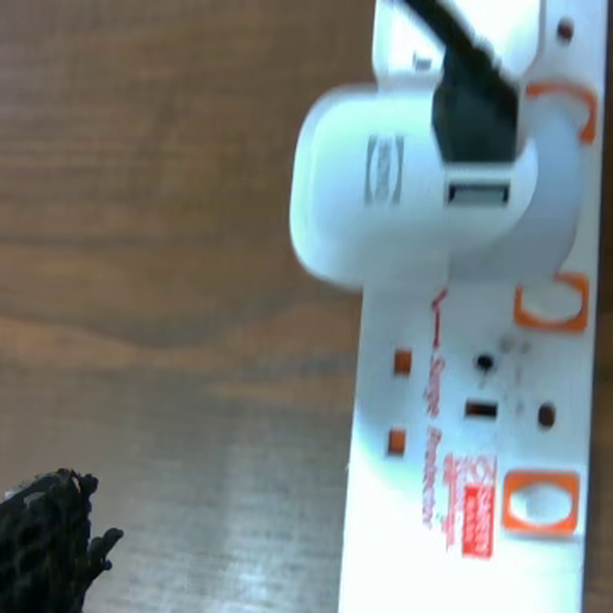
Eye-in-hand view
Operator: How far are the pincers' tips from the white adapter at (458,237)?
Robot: 6.3 centimeters.
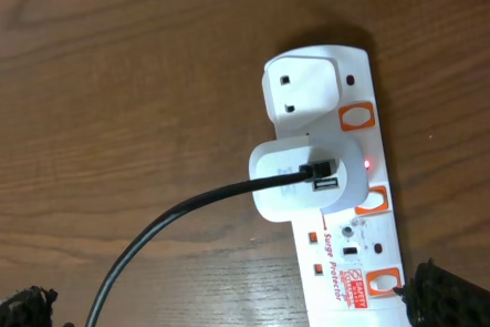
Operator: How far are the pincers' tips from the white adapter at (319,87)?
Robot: 17.5 centimeters.
